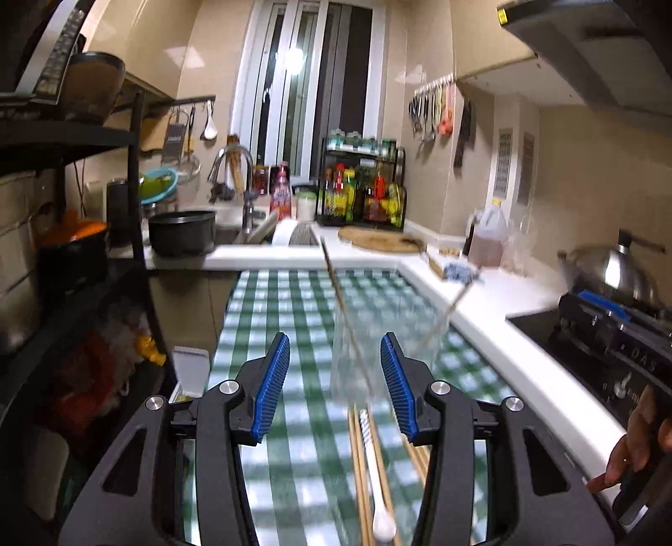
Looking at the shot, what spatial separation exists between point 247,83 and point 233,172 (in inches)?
20.70

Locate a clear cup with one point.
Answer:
(357, 361)

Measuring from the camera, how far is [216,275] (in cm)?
71.0

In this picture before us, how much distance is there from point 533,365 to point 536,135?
0.93 metres

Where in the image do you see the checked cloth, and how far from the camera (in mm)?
[294,303], 590 mm

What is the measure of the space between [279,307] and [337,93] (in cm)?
118.8

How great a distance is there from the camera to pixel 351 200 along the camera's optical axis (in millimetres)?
1153

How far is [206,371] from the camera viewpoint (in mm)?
785

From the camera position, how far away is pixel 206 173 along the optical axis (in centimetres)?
107.7

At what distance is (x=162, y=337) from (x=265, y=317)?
0.52 metres

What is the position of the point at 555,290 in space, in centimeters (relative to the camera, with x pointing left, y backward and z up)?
(-77.2, -67.0, -6.2)

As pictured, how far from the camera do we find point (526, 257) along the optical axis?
2.469 ft

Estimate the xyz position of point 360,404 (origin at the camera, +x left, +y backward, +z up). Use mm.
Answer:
(-33, -329, -183)

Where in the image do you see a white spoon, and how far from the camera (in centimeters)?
(376, 471), 22.7 centimeters

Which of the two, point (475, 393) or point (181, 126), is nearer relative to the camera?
point (475, 393)

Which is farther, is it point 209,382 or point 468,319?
point 468,319

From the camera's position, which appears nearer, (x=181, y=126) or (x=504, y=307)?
(x=504, y=307)

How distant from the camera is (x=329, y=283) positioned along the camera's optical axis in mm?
708

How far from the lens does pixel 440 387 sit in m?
0.07

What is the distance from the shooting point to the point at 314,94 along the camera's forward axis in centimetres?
112.3
